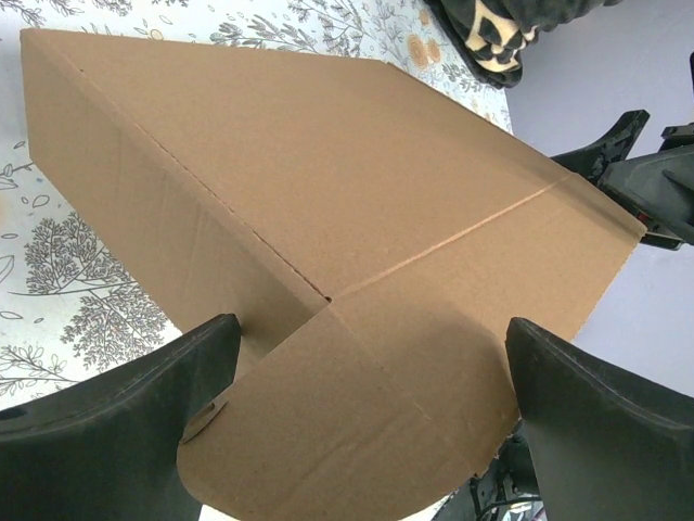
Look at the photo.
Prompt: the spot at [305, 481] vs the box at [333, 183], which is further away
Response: The box at [333, 183].

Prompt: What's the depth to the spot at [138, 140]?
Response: 166 mm.

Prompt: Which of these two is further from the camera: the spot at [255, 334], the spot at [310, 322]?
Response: The spot at [255, 334].

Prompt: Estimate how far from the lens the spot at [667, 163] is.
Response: 255 mm.

